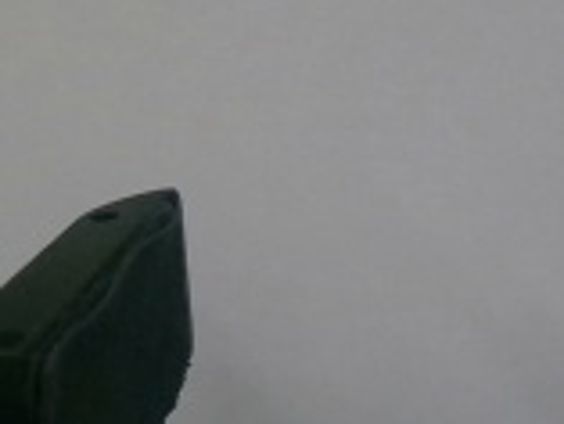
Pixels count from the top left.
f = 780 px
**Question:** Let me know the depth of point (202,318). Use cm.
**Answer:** about 16.2 centimetres

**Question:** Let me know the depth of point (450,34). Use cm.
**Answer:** about 23.6 centimetres

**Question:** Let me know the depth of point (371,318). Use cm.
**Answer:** about 16.6 centimetres

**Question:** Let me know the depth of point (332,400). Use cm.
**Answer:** about 15.3 centimetres

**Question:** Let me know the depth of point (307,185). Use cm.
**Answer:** about 18.8 centimetres

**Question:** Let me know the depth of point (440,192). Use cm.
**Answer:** about 19.2 centimetres

